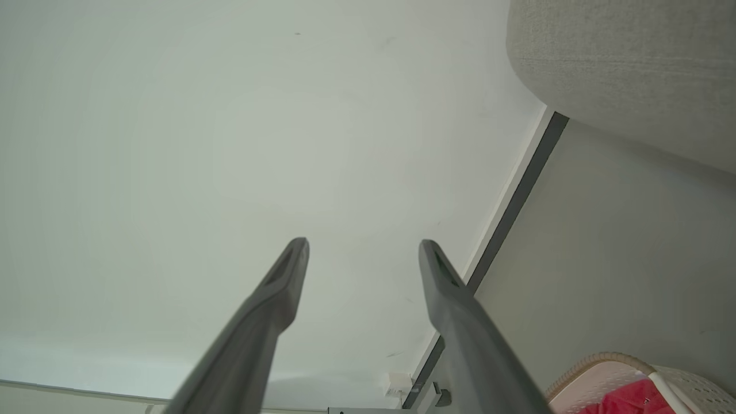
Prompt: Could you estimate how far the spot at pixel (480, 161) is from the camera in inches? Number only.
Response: 25.4

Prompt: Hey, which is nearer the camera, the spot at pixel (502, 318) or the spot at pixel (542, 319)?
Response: spot at pixel (542, 319)

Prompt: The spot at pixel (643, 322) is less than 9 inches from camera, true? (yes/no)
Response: no

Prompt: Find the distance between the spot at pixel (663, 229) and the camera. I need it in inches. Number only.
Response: 15.8

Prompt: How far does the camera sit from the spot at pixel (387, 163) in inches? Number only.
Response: 24.8

